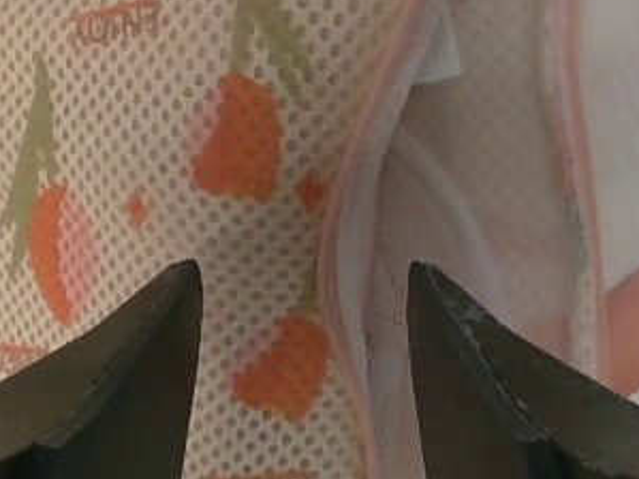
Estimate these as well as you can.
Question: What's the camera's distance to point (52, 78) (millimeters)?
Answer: I'd say 165 mm.

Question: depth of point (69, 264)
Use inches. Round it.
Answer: Maybe 7 in.

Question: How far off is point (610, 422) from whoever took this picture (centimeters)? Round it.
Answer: 8 cm.

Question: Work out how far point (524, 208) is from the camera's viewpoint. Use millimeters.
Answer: 177 mm or so.

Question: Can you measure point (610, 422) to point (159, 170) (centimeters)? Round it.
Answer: They're about 10 cm apart.

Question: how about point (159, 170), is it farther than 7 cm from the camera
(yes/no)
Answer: yes

